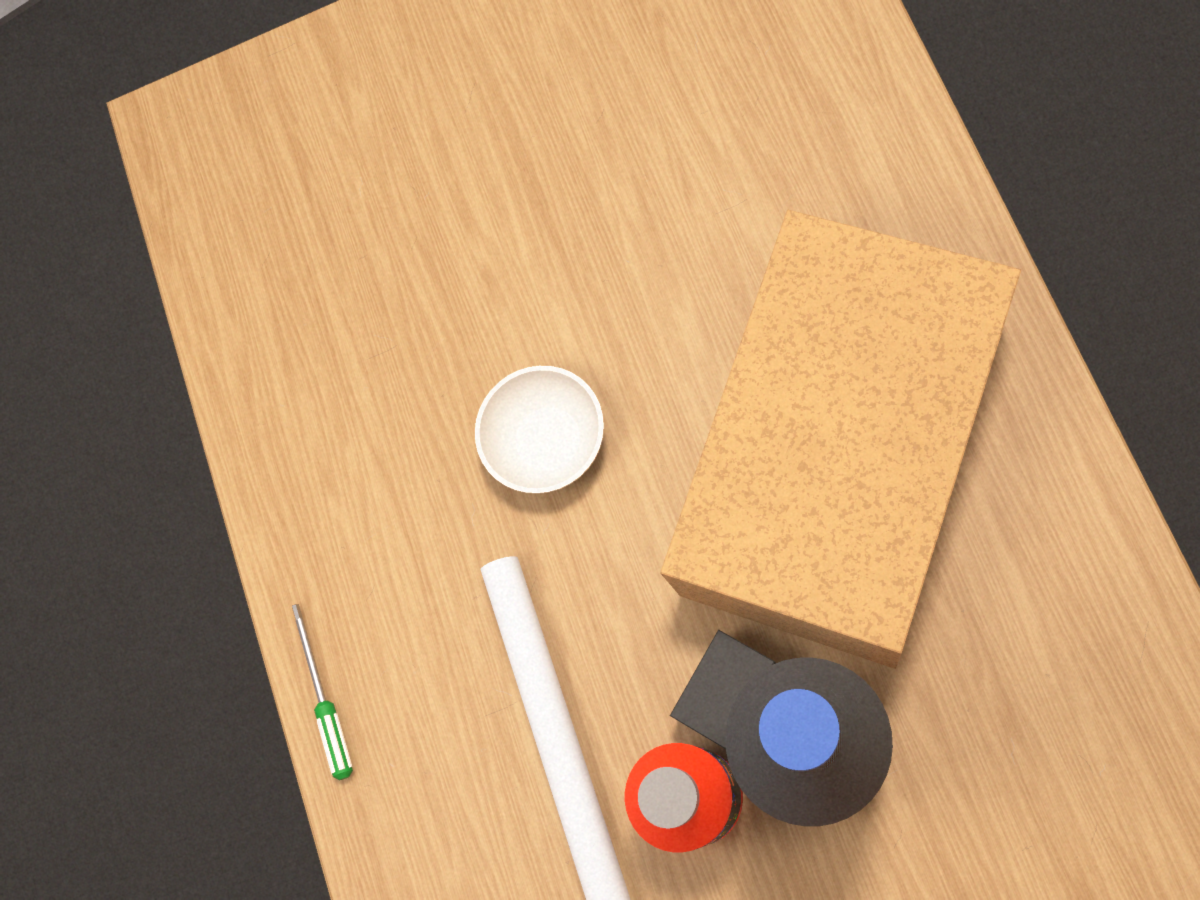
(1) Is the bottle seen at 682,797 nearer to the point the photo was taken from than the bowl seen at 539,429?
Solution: Yep
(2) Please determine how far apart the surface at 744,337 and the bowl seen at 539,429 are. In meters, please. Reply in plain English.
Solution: The estimated distance from the bowl seen at 539,429 to the surface at 744,337 is 0.17 m.
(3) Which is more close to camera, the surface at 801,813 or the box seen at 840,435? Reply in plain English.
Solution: Comparing the surface at 801,813 and the box seen at 840,435, the smaller distance from the camera belongs to the surface at 801,813.
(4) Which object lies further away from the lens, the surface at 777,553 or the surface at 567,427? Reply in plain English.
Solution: Comparing the surface at 777,553 with the surface at 567,427, the object at greater depth is the surface at 567,427.
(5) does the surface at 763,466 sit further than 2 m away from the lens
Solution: Nope
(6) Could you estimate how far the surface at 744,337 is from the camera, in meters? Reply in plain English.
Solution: The surface at 744,337 has a depth from the camera of 0.76 m.
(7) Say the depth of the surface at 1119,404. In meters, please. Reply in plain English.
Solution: Seen from the camera, the surface at 1119,404 lies at a depth of 1.68 m.
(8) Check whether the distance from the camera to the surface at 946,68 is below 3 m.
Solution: Yep
